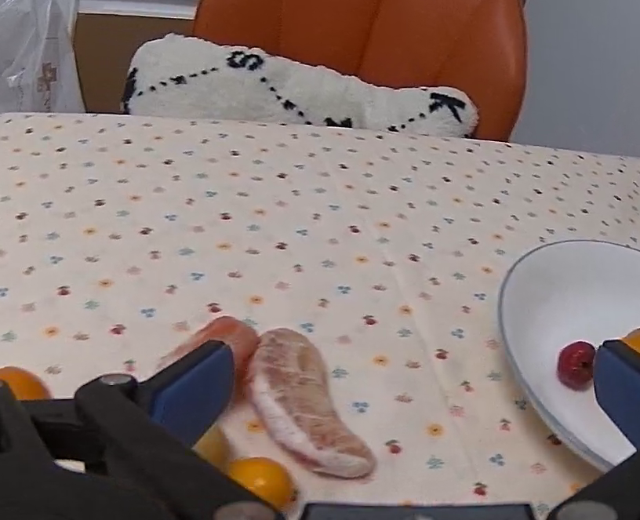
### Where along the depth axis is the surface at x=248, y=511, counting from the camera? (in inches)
Roughly 2.6 in.

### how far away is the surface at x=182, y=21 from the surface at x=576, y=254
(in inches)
Around 56.1 in.

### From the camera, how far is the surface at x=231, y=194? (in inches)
Depth: 16.5 in.

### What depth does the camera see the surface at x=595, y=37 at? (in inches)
53.5 in, roughly.

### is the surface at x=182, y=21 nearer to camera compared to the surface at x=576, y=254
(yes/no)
no

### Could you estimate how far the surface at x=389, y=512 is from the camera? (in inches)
I'd estimate 2.5 in.

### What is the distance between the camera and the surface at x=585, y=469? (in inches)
Looks like 10.7 in.

